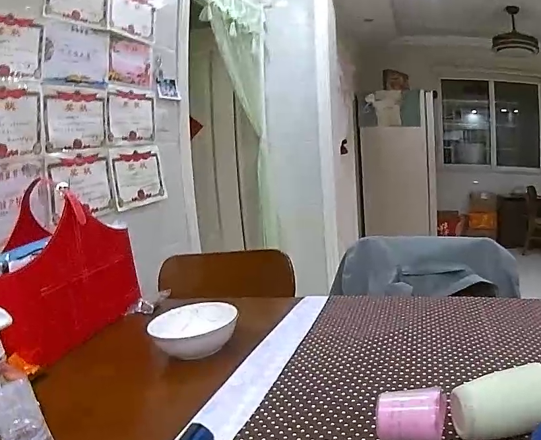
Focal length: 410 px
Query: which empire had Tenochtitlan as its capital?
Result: Tenochtitlan was the capital of the Aztec Empire.
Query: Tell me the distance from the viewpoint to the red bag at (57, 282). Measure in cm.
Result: 77 cm
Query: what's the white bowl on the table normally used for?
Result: It's normally used for holding and serving food such as rice or soup.
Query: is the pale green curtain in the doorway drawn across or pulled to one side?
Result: Pulled to one side
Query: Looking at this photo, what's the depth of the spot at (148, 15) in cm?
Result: 146 cm
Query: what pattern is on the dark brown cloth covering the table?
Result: It has small, light polka dots all over.
